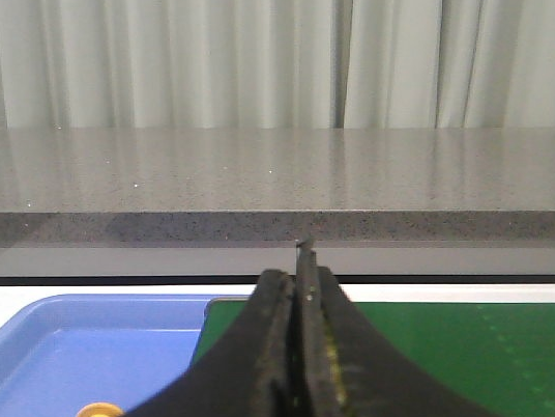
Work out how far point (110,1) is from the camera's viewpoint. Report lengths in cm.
~110.2 cm.
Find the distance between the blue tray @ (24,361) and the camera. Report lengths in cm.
~48.2 cm.
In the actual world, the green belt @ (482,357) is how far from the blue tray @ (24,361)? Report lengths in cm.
~39.5 cm.
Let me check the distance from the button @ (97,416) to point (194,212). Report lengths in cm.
~27.5 cm.
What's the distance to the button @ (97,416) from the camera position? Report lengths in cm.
~36.7 cm.
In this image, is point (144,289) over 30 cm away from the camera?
Yes.
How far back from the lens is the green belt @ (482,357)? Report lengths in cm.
~36.7 cm.
